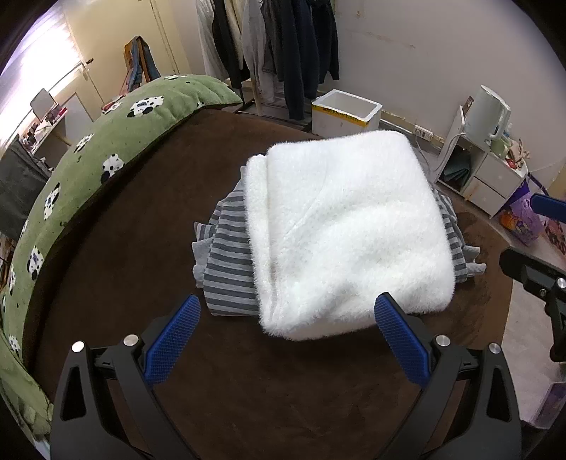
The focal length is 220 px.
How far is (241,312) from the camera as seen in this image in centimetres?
29.6

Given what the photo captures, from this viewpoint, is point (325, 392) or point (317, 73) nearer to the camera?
point (325, 392)

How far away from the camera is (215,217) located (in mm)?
395

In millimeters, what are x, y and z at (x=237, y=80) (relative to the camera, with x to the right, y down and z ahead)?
(-244, -812, 909)

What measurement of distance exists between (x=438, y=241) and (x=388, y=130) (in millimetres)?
1240

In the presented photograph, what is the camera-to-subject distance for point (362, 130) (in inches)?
36.94

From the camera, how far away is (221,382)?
10.24 inches

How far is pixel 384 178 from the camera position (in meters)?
0.273

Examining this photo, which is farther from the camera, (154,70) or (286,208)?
(154,70)

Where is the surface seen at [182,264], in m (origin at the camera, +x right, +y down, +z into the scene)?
(-0.185, 0.054, 0.361)

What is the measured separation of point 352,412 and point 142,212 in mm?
572

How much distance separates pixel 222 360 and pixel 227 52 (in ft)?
3.948

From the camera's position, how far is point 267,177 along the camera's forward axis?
11.17 inches

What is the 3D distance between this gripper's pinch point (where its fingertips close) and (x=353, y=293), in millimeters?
104

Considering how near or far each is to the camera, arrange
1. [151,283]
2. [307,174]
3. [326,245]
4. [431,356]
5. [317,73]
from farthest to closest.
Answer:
[317,73]
[151,283]
[307,174]
[326,245]
[431,356]

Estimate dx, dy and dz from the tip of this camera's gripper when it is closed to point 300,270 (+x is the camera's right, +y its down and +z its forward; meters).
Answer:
(0.017, 0.003, 0.090)

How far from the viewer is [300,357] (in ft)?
0.897

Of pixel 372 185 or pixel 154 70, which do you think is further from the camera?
pixel 154 70

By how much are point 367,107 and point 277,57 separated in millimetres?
598

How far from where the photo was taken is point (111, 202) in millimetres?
458

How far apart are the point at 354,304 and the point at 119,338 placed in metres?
0.431

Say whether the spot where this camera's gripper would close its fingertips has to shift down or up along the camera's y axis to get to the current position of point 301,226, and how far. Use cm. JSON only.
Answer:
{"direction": "up", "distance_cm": 4.3}

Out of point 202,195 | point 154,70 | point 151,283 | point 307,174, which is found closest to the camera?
point 307,174

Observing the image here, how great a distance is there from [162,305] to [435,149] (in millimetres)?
1508

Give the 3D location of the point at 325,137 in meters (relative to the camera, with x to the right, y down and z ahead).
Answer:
(0.235, -0.547, 1.116)

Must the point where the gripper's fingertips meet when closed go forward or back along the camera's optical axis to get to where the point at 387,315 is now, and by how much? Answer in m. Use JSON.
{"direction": "back", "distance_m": 0.032}

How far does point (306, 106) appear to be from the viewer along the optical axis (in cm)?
107.4
